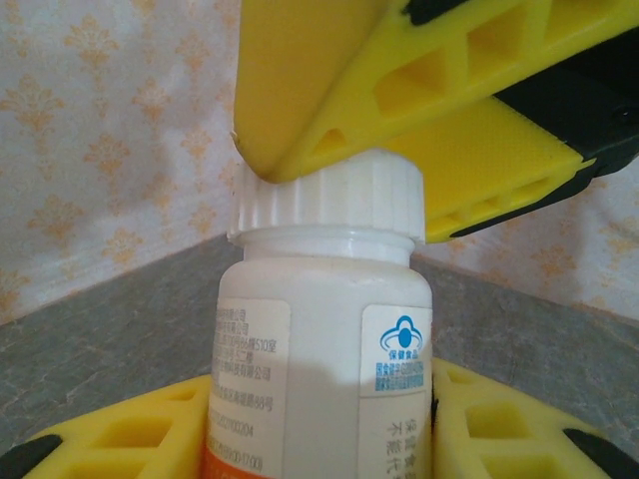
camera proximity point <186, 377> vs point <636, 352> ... Point <186, 377>
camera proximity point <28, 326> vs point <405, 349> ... Point <405, 349>
